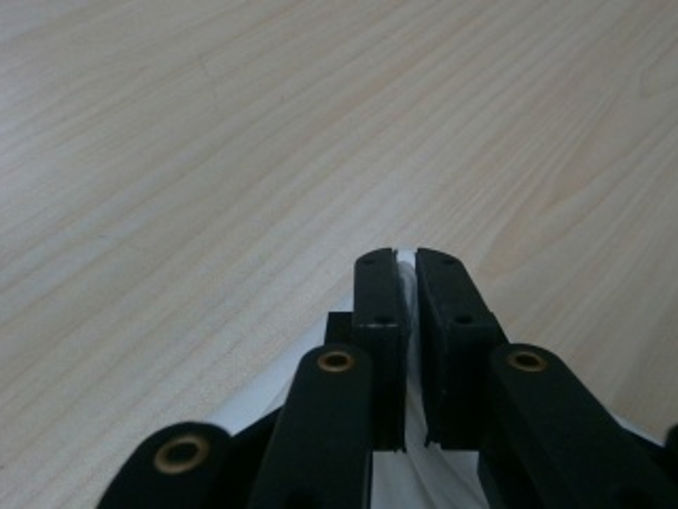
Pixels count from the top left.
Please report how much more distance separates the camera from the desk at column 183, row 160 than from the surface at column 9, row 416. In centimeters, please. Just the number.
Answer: 5
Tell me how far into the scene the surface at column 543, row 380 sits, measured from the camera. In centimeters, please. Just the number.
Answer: 6
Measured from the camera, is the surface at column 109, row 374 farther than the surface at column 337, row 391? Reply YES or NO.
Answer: YES
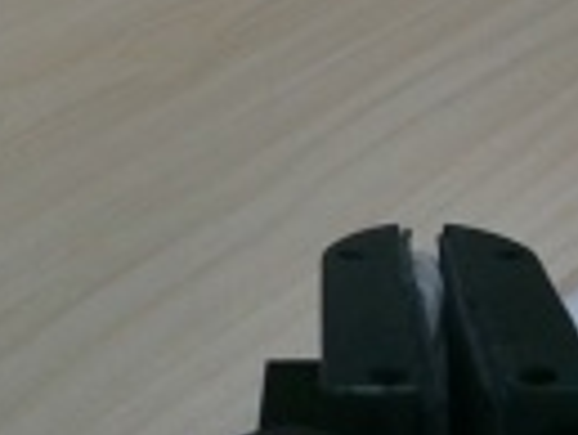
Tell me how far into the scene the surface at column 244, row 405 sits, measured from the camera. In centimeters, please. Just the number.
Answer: 24
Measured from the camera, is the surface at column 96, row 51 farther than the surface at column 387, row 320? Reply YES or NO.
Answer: YES
